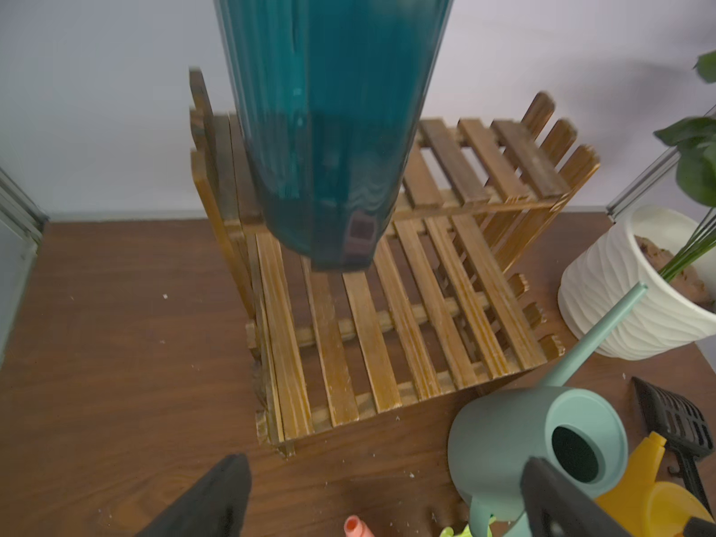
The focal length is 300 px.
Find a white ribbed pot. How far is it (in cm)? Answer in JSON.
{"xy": [666, 321], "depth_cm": 42.6}
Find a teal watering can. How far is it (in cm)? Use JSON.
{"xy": [553, 422], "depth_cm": 29.6}
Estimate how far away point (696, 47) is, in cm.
47.8
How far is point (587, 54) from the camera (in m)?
0.45
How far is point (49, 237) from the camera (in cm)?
45.7
